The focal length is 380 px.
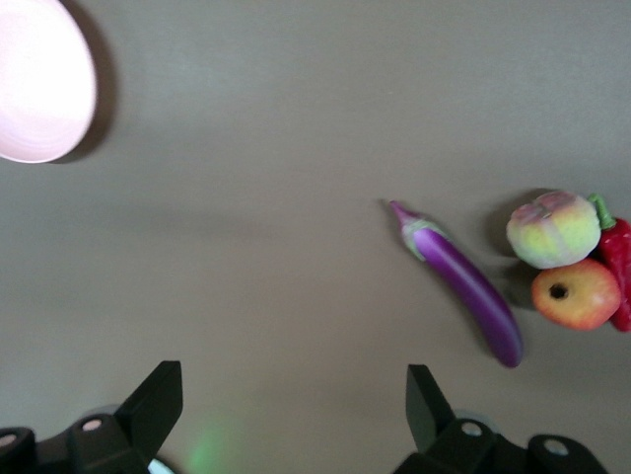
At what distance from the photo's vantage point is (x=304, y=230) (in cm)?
45.9

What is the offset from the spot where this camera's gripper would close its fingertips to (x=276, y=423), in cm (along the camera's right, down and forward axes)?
(-5.2, 20.7, 40.0)

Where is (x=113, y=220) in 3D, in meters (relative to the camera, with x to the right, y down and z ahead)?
(-0.263, -0.026, 0.489)

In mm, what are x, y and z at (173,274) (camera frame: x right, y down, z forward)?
(-192, 43, 503)

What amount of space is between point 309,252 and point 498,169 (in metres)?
0.23

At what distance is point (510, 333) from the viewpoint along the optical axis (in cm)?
42.9

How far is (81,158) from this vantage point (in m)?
0.47

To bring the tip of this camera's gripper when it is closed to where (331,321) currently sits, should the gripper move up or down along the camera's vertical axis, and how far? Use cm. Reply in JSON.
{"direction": "down", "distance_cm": 4.1}

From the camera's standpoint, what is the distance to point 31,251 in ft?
1.71

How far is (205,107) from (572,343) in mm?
515

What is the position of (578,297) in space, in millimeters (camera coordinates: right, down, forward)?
(255, 55, 372)

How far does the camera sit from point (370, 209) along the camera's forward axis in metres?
0.44

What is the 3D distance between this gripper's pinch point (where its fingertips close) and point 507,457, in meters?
0.09

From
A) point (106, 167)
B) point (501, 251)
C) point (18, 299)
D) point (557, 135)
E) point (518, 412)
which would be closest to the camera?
point (557, 135)

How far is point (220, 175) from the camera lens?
0.45 metres

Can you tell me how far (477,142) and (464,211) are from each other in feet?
0.25

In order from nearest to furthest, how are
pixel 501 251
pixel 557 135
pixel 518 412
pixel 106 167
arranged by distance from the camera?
1. pixel 557 135
2. pixel 501 251
3. pixel 106 167
4. pixel 518 412

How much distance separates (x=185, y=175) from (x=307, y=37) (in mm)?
207

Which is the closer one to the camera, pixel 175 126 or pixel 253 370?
pixel 175 126

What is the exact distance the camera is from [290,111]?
415 mm

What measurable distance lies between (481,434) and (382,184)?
34.8 cm

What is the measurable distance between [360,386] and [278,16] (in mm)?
460

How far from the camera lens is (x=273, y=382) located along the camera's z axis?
0.54 meters

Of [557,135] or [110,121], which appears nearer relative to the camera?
[557,135]

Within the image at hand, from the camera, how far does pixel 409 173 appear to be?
1.380 ft

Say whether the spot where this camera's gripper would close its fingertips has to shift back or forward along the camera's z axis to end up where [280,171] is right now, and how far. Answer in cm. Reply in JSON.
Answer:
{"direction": "forward", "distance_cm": 27.5}

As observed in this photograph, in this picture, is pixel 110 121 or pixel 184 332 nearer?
pixel 110 121
